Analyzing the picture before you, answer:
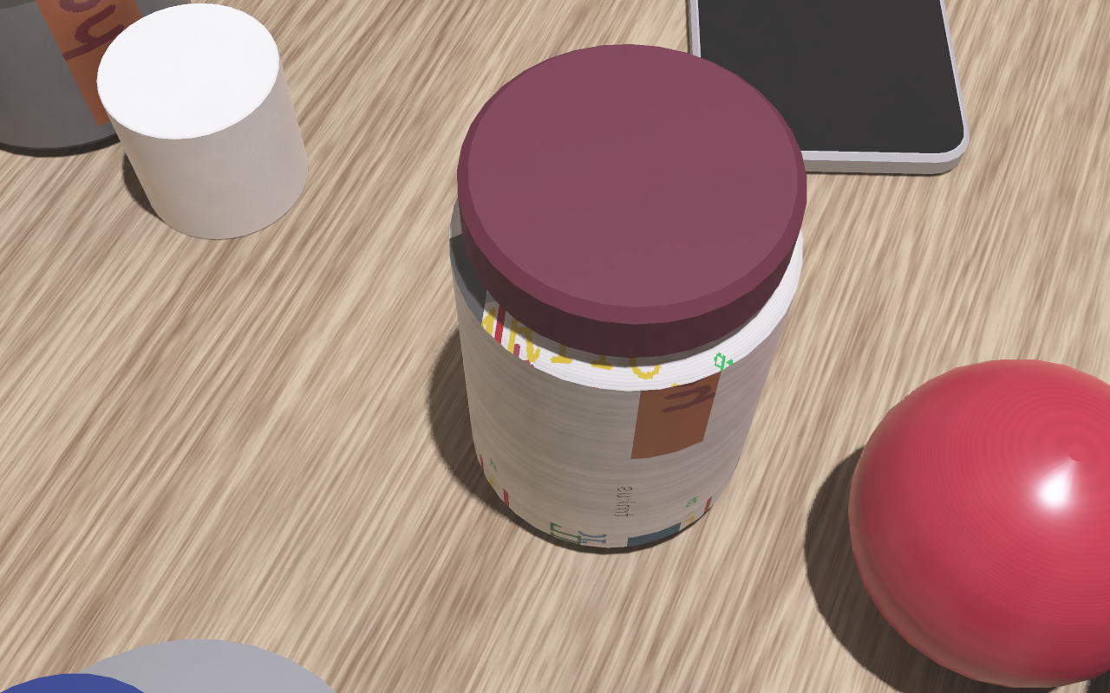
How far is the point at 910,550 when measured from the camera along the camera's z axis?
0.228m

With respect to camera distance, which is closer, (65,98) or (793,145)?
(793,145)

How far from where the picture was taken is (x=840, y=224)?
1.065 ft

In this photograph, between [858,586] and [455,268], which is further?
[858,586]

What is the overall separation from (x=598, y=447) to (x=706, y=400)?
0.024m

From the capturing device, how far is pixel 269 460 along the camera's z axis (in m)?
0.289

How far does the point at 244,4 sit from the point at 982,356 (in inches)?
9.31

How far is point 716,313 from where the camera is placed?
0.636ft

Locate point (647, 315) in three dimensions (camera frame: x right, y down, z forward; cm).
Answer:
(1.5, -0.5, 19.1)

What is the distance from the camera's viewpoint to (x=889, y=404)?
29.7 cm

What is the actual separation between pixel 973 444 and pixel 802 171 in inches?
2.48

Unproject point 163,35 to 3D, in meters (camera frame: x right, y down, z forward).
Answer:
(-0.098, -0.078, 0.300)

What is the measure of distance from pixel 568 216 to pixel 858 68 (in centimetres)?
17.5

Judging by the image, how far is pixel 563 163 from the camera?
20.4cm

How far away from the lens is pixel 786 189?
0.202 meters

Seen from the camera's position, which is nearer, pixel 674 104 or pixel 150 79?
pixel 674 104

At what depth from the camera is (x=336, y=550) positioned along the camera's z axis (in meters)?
0.278
